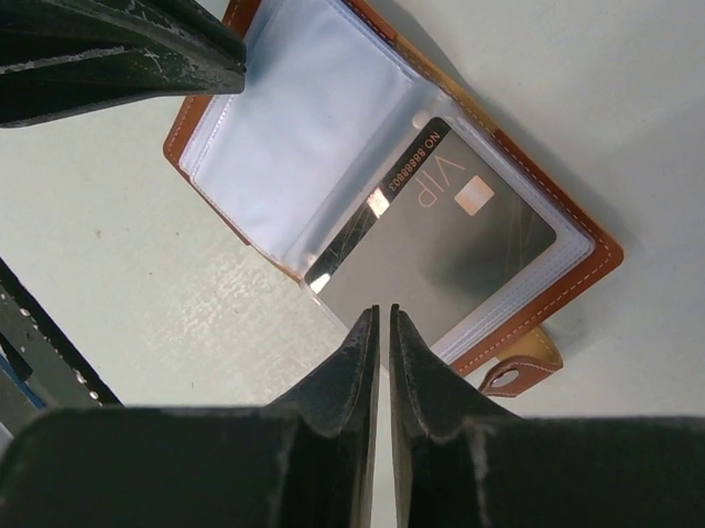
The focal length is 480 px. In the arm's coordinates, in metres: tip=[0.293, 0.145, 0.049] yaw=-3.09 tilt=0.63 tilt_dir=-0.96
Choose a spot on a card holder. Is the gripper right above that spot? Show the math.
Card holder: pixel (354, 165)
Spot straight below the gripper: (408, 288)
Error right in the picture ≈ -0.023 m
Error up in the picture ≈ 0.041 m
Picture right, in the arm's axes = (cos(yaw), sin(yaw)) = (cos(-3.09), sin(-3.09)) = (-0.999, -0.052)
Picture up, in the arm's axes = (-sin(yaw), cos(yaw)) = (0.052, -0.999)
Move = error right × picture right + error up × picture up = -0.023 × (-0.999, -0.052) + 0.041 × (0.052, -0.999) = (0.025, -0.040) m
Target = tip + move = (0.293, 0.145) + (0.025, -0.040) = (0.318, 0.105) m
Length of the move = √(0.025² + (-0.040)²) = 0.047 m
Lined up (within 0.02 m)? 0.047 ≥ 0.02, so no
